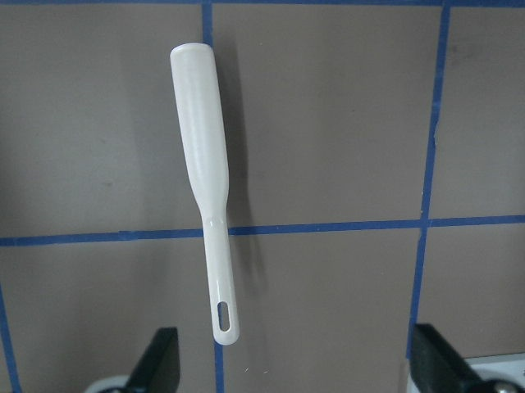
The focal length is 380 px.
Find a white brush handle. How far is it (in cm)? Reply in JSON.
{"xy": [194, 70], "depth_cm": 32.9}
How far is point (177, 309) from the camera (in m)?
0.437
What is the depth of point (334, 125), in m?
0.407
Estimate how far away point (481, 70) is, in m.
0.408
